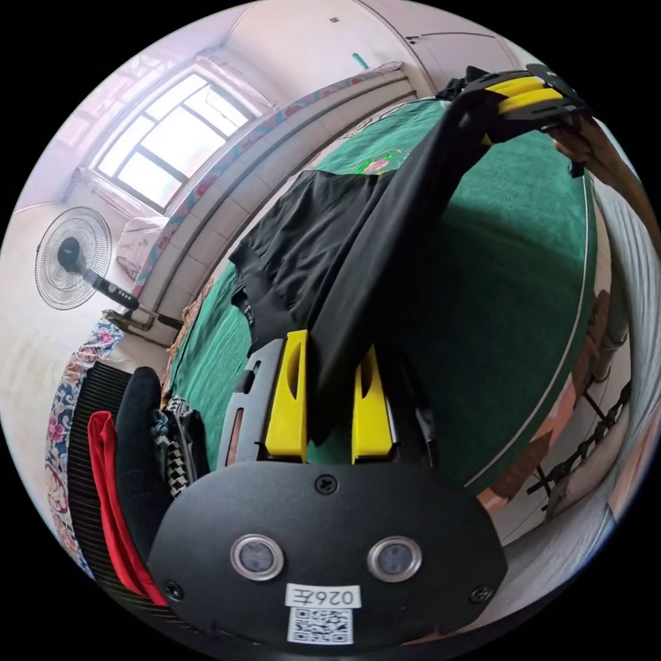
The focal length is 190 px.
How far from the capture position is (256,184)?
1.196 metres

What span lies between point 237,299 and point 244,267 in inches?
5.00

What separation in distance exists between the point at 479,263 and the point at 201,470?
2.205 feet

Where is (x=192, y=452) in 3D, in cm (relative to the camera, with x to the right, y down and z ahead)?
(-35.3, 29.1, 35.5)

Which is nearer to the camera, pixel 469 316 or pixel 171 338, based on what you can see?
pixel 469 316

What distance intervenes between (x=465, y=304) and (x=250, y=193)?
1716 millimetres

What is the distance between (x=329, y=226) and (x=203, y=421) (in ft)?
1.944

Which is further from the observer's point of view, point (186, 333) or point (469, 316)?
point (186, 333)

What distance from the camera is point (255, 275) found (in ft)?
1.533

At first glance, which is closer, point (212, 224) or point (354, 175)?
point (354, 175)

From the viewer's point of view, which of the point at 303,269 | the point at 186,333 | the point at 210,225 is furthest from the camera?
the point at 210,225

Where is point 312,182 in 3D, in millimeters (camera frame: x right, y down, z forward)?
(-62, -464, 470)

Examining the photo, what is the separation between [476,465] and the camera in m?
0.127

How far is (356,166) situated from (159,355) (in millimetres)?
1862

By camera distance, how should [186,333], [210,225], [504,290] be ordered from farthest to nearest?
1. [210,225]
2. [186,333]
3. [504,290]

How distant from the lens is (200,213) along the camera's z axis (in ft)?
3.563

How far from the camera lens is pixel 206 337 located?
612 millimetres

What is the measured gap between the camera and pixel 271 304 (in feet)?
1.155

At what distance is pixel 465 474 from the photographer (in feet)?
0.425

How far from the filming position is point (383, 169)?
0.383 metres

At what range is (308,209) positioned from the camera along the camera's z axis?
44.7 centimetres

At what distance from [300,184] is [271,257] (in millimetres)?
312

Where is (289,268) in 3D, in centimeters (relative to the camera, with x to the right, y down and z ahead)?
(-8.8, -13.9, 37.1)
